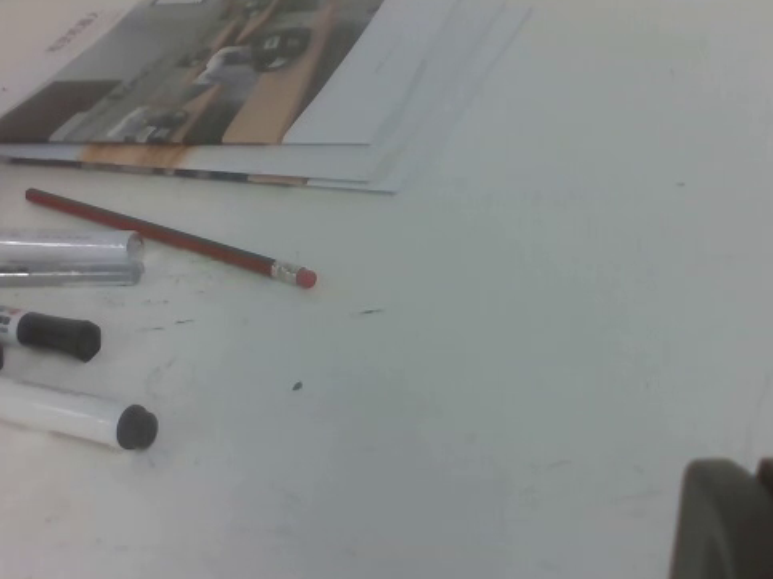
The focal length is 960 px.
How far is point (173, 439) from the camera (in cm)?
33.7
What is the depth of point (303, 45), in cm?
56.0
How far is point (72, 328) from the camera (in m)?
0.377
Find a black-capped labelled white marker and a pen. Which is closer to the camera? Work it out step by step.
Black-capped labelled white marker: at (45, 408), depth ~ 34.4 cm
Pen: at (287, 272), depth ~ 39.5 cm
Depths: 34.4 < 39.5
Closer: black-capped labelled white marker
